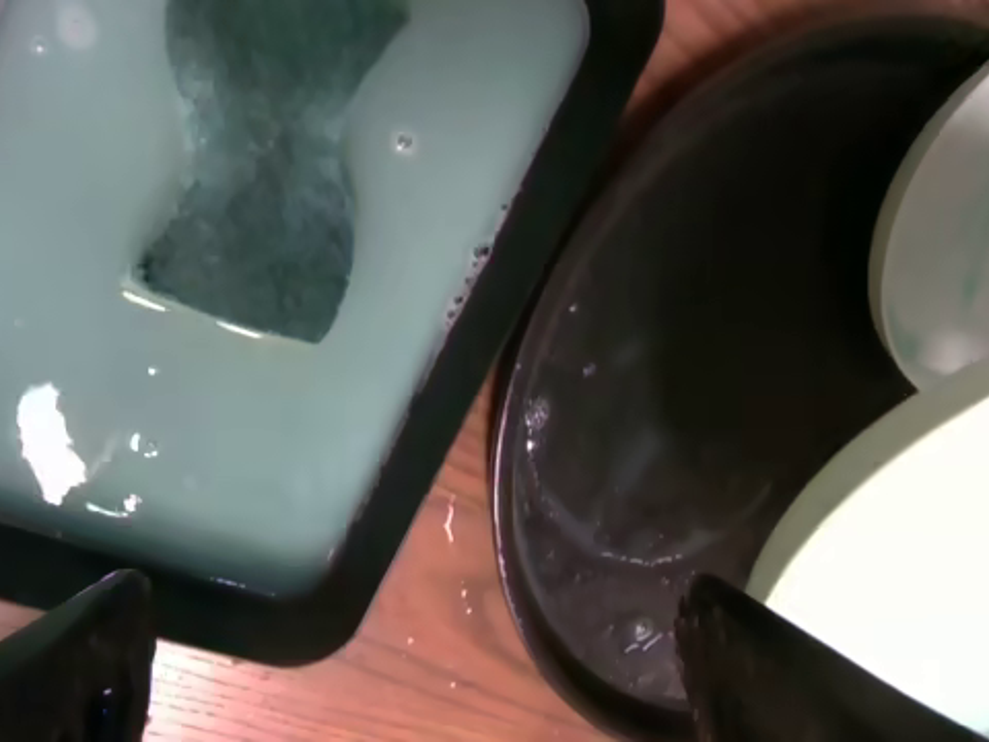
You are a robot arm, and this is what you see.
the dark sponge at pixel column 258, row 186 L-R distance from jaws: left: 53 millimeters
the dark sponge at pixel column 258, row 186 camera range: 225 millimeters
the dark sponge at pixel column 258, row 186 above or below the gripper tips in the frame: above
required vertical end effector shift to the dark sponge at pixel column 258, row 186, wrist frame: up: 29 millimeters
